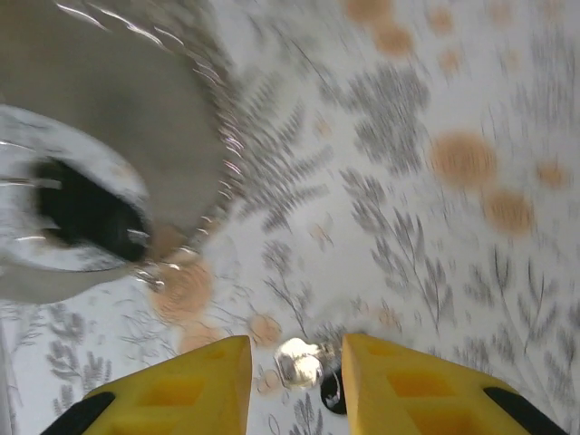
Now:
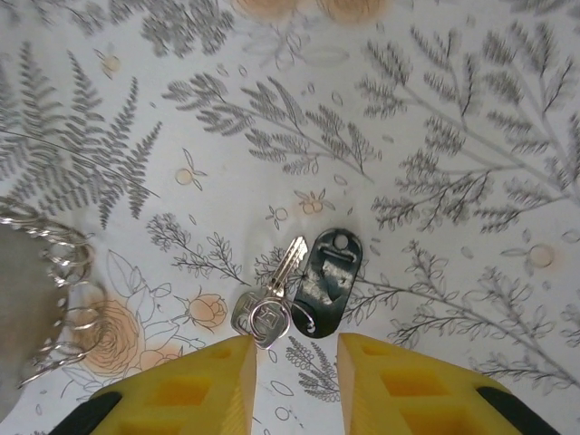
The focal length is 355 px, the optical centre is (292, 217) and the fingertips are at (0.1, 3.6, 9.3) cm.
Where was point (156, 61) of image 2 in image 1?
[352, 148]
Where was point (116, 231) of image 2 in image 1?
[242, 228]
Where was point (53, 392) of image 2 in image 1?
[112, 297]
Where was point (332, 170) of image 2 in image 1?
[416, 306]
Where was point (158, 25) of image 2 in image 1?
[369, 129]
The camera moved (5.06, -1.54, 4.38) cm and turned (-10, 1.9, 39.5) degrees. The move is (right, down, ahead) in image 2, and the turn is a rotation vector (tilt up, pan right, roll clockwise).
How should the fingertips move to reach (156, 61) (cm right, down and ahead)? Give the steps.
Same point in image 1: (352, 148)
Lens distortion: small
Corrected for the turn = (352, 148) rotated by (10, -1.9, -39.5) degrees = (262, 66)
Shift in x = 262 - 156 = 106 px
Pixels from centre = 262 - 292 = -30 px
Depth = (focal length * move right - pixels from centre * move ahead) / shift = (355 * 5.06 - (-30) * 4.38) / 106 = (1796.3 - (-131.4)) / 106 = 1927.7 / 106 = 18.2 cm
Right of the camera ≈ -7.1 cm
Down from the camera ≈ -8.1 cm
Offset = (right, down, depth) - fingertips = (-7.1, -8.1, 18.2) - (0.1, 3.6, 9.3) = (-7.2, -11.7, 8.9) cm
If I closed now, would that point be between the fingertips? no
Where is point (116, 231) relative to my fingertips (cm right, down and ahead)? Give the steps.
Same point in image 1: (242, 228)
Lens distortion: small
Corrected for the turn = (242, 228) rotated by (10, -1.9, -39.5) degrees = (229, 204)
Shift in x = 229 - 116 = 113 px
Pixels from centre = 229 - 292 = -63 px
Depth = (focal length * move right - pixels from centre * move ahead) / shift = (355 * 5.06 - (-63) * 4.38) / 113 = (1796.3 - (-275.94)) / 113 = 2072.24 / 113 = 18.3 cm
Right of the camera = (x - centre x) * depth / focal length = (116 - 292) * 18.3 / 355 = -9.1 cm
Down from the camera = (y - centre y) * depth / focal length = (231 - 217) * 18.3 / 355 = 0.7 cm
Offset = (right, down, depth) - fingertips = (-9.1, 0.7, 18.3) - (0.1, 3.6, 9.3) = (-9.2, -2.9, 9.0) cm
If I closed now, would that point be between the fingertips? no
